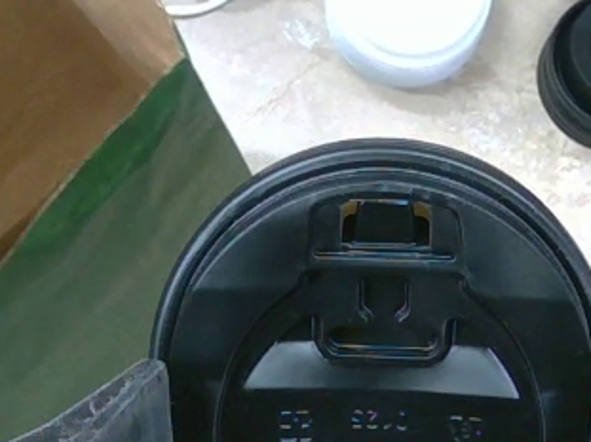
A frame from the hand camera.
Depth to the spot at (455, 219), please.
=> About 0.136 metres.
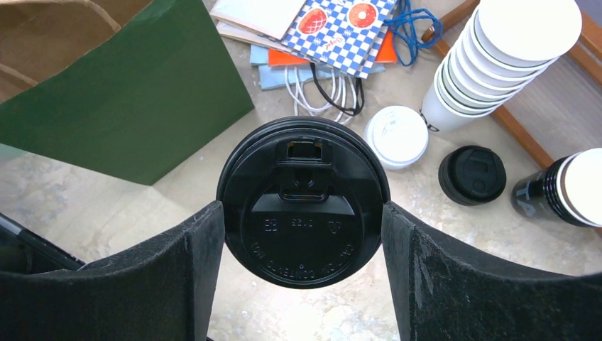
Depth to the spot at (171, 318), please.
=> About 0.086 metres.
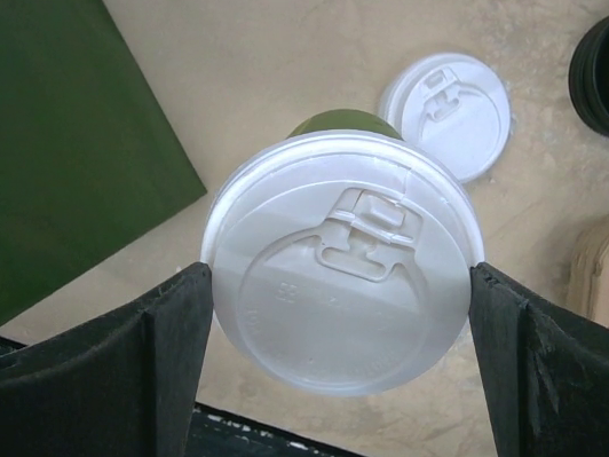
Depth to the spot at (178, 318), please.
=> About 0.118 metres.
